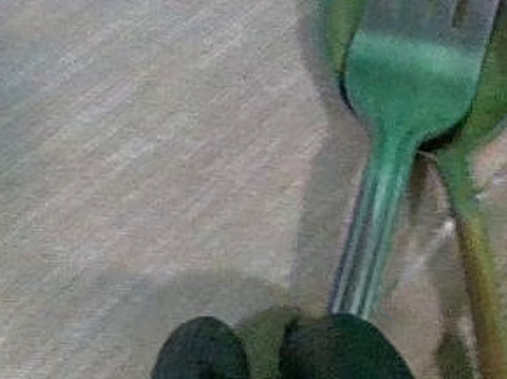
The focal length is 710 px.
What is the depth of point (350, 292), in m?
0.114
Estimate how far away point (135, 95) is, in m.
0.133
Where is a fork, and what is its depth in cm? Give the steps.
Pixel: (420, 37)
Edges: (346, 63), (472, 97)
Apparent span = √((472 - 346)² + (97 - 63)²) = 131 px
Real span ≈ 2.3 cm
Distance = focal length × real span / apparent span = 710 × 2.3 / 131 = 12.5 cm
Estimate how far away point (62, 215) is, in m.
0.123
